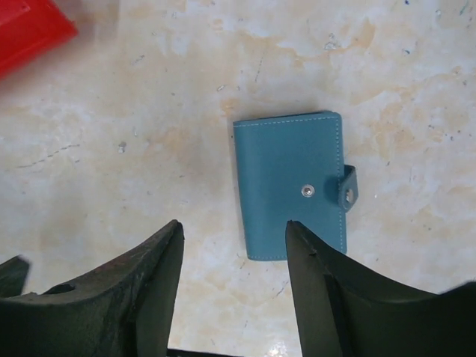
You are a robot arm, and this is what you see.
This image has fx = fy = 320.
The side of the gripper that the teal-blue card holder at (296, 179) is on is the right.
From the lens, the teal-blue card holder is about 23.1 cm away.
